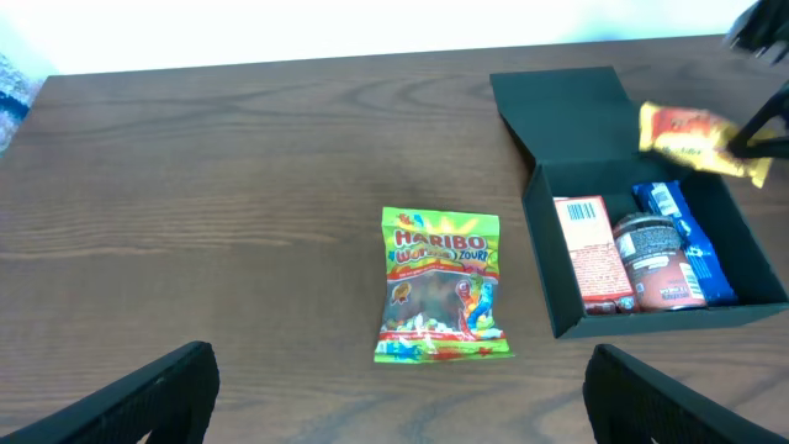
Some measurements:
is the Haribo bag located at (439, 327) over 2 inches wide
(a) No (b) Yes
b

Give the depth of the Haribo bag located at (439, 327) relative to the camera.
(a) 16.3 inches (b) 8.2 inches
a

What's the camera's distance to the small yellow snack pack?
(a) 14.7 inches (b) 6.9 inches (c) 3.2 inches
a

